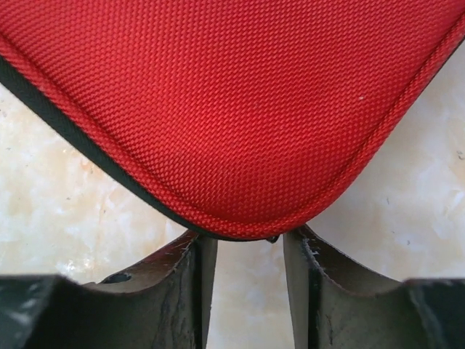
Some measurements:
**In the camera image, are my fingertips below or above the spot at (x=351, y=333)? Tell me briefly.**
In the camera image, the fingertips are above the spot at (x=351, y=333).

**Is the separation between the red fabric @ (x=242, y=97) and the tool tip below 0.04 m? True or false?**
false

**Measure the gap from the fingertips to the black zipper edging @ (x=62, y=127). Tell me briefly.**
About 0.085 m from the black zipper edging @ (x=62, y=127).

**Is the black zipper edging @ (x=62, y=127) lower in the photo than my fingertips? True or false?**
False.

